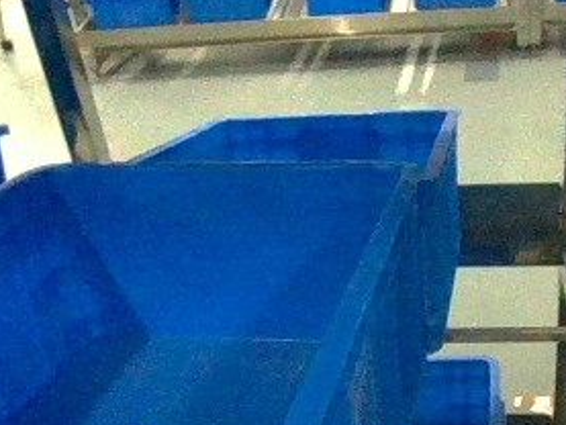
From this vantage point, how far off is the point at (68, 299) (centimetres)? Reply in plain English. The point at (68, 299) has a depth from the camera of 73.6 cm.
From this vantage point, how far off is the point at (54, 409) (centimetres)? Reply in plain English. The point at (54, 409) has a depth from the camera of 64.0 cm.
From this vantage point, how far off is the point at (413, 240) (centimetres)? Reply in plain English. The point at (413, 240) has a depth from the camera of 59.2 cm.
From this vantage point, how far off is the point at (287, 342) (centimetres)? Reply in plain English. The point at (287, 342) has a depth from the camera of 71.7 cm.
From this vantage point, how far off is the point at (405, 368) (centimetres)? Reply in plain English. The point at (405, 368) has a depth from the camera of 52.3 cm.
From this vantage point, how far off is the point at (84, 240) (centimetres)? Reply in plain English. The point at (84, 240) has a depth from the camera of 74.8 cm.
